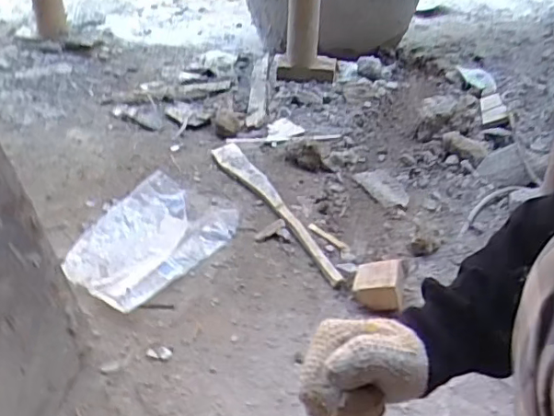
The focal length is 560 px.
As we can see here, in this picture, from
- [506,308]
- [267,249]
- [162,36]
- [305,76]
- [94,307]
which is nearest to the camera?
[506,308]

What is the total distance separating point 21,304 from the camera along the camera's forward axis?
1.848ft

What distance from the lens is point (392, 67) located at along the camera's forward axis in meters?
1.27

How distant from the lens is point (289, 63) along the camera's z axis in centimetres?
125.7

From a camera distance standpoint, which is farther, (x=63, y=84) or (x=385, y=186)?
(x=63, y=84)

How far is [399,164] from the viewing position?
1.00 metres

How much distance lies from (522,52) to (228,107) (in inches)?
31.55

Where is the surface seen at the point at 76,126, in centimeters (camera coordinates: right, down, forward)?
(-39.9, -16.2, 112.4)

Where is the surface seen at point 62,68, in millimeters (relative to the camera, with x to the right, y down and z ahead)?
(-509, -330, 1336)

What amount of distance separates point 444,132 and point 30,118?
2.668 ft

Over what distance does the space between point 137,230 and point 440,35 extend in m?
1.03

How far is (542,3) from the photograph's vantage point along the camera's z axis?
1.67m

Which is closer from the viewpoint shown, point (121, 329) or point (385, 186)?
point (121, 329)

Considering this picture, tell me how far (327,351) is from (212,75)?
96.6cm

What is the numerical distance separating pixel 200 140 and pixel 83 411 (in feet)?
1.89

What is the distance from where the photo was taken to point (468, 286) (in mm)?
411

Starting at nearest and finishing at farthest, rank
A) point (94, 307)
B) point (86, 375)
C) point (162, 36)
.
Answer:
point (86, 375) < point (94, 307) < point (162, 36)

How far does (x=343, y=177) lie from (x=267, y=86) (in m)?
0.33

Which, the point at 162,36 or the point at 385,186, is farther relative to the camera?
the point at 162,36

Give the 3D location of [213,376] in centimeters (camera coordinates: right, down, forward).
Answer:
(-7.6, 20.3, 67.8)

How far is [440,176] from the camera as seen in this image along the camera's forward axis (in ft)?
3.19

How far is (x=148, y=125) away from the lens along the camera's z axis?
3.722 feet

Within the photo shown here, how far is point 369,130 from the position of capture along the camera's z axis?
1.08m
